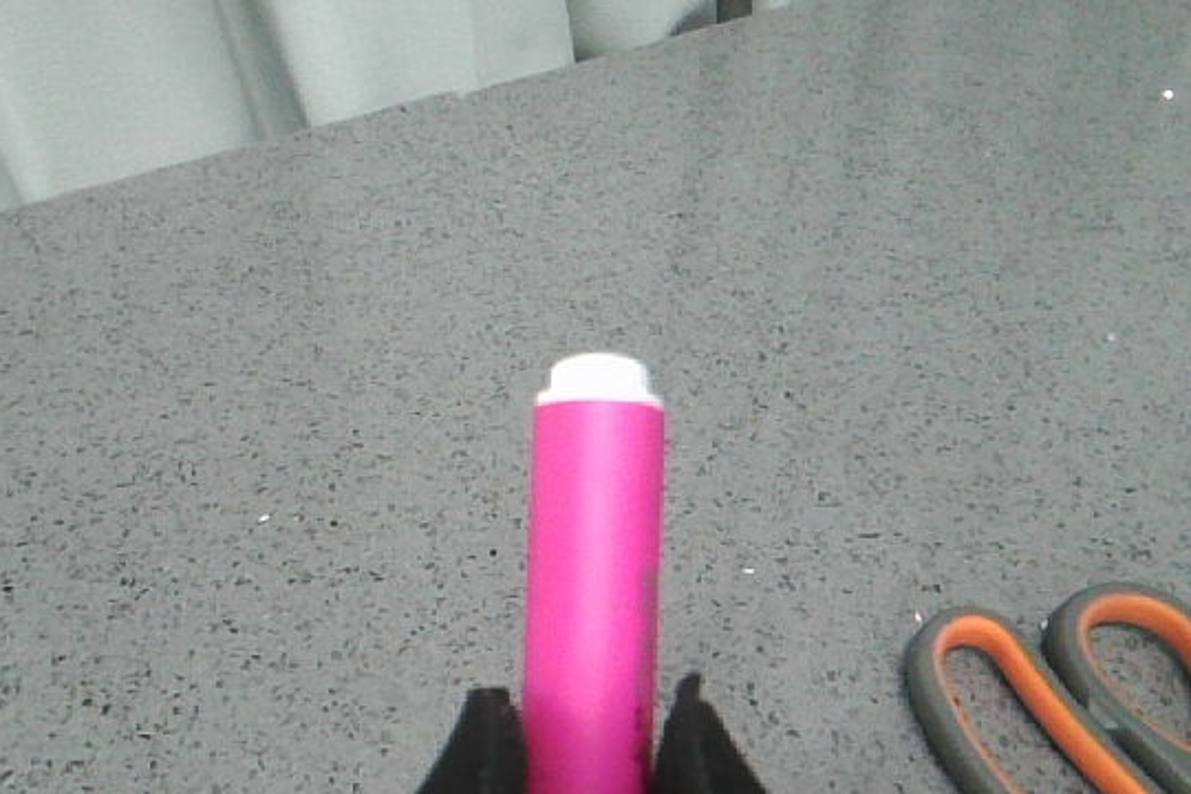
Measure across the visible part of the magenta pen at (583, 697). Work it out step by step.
Real span ≈ 1.3 cm
Edge pixels: (524, 695), (654, 700)
Apparent span = √((654 - 524)² + (700 - 695)²) = 130 px
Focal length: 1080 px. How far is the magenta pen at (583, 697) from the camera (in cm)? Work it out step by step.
Depth = focal length × real span / apparent span = 1080 × 1.3 / 130 = 10.8 cm
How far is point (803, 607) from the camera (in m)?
0.284
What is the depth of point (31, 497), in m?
0.307
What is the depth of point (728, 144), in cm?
45.1
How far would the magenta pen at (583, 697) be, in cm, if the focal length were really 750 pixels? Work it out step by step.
Depth = focal length × real span / apparent span = 750 × 1.3 / 130 = 7.5 cm
